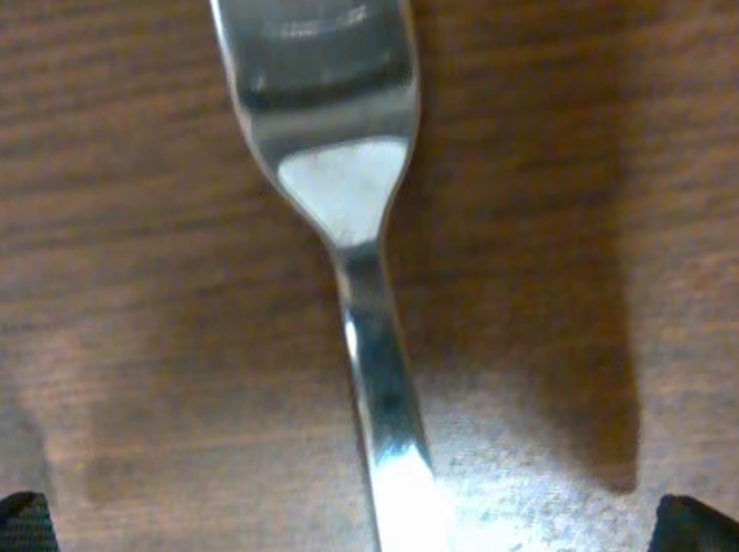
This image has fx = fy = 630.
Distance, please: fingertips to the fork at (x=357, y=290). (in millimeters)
about 36 mm
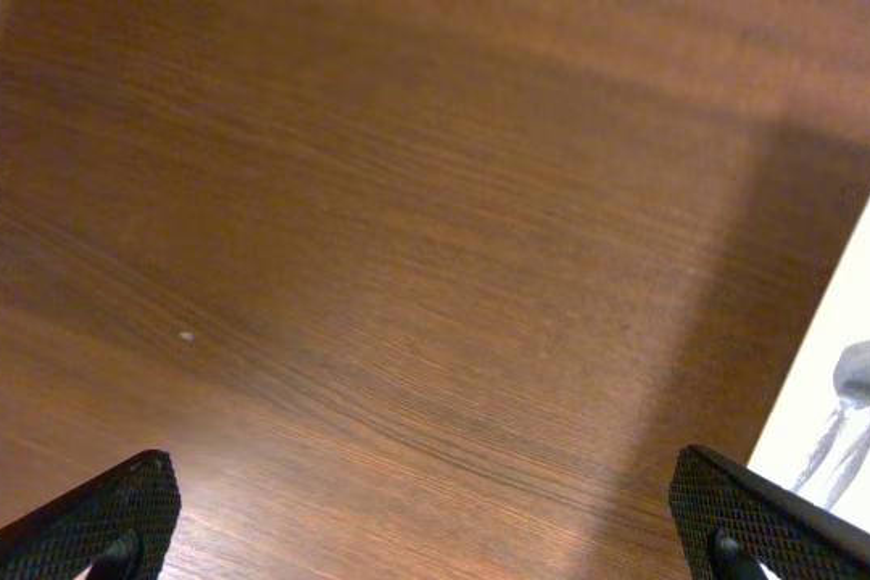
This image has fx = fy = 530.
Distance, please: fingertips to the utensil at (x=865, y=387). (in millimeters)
about 317 mm
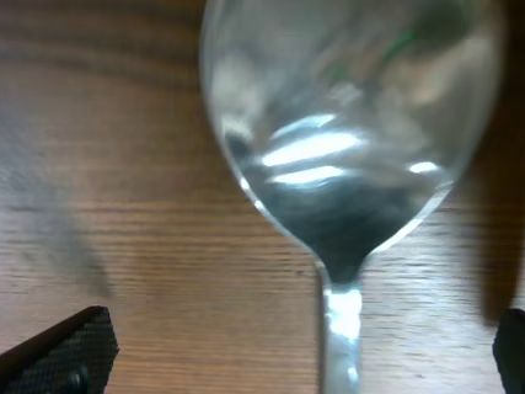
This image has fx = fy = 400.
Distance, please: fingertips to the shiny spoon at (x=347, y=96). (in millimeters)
about 56 mm
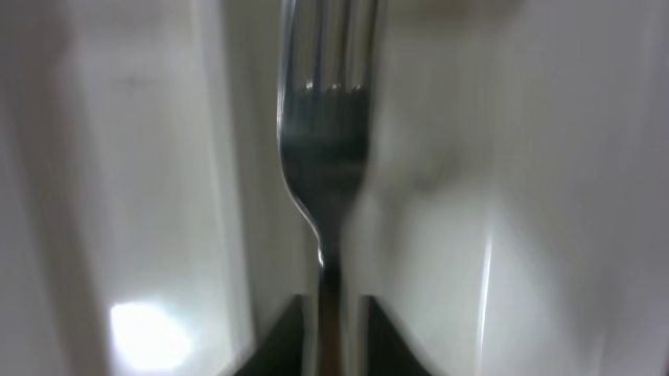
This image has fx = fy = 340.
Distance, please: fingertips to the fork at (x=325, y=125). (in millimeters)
about 59 mm
